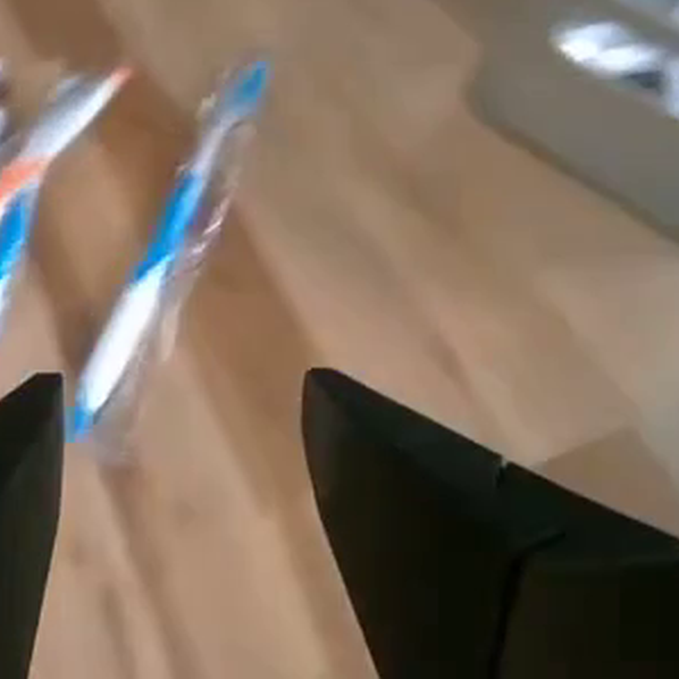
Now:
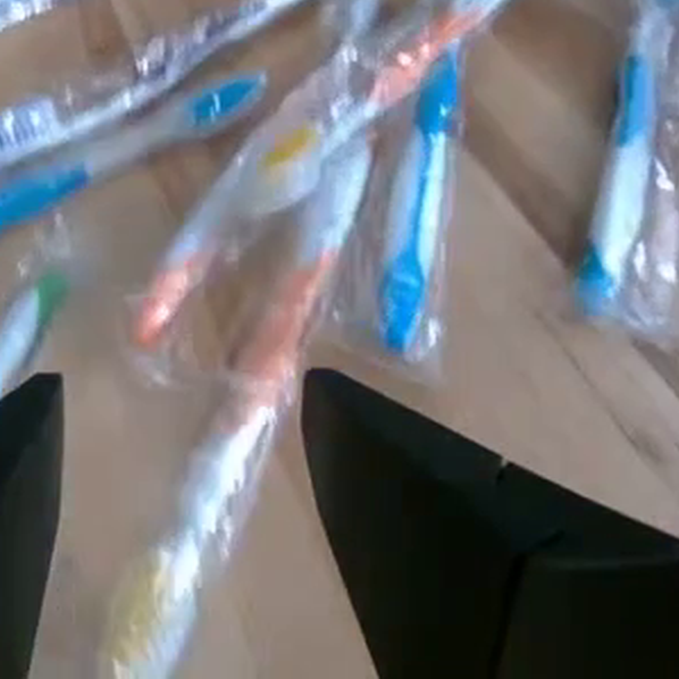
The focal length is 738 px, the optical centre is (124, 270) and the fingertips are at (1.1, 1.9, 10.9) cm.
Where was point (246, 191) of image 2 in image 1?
out of view
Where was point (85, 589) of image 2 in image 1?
out of view
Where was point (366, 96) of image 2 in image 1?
out of view
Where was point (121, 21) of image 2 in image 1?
out of view
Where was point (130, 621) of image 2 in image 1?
out of view
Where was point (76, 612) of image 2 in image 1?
out of view
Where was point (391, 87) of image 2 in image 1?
out of view
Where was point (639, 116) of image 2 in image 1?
[164, 249]
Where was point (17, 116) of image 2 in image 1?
out of view
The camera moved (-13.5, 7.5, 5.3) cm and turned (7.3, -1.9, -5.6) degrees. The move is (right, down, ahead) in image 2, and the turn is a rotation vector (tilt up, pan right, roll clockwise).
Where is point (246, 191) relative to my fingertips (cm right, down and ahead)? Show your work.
Match in image 1: out of view, so can't triangulate
Estimated depth ≈ 19.4 cm
Right of the camera = (x - centre x) × depth / focal length = (246 - 124) × 19.4 / 738 = 3.2 cm
Down from the camera = (y - centre y) × depth / focal length = (191 - 270) × 19.4 / 738 = -2.1 cm
Offset = (right, down, depth) - fingertips = (3.2, -2.1, 19.4) - (1.1, 1.9, 10.9) = (2.1, -4.0, 8.5) cm
Between the fingers? no
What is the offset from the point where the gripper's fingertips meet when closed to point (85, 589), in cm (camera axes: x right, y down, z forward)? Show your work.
Match in image 1: out of view, so can't triangulate
Estimated depth ≈ 14.6 cm
Right of the camera = (x - centre x) × depth / focal length = (85 - 124) × 14.6 / 738 = -0.8 cm
Down from the camera = (y - centre y) × depth / focal length = (589 - 270) × 14.6 / 738 = 6.3 cm
Offset = (right, down, depth) - fingertips = (-0.8, 6.3, 14.6) - (1.1, 1.9, 10.9) = (-1.9, 4.4, 3.7) cm
Between the fingers? no
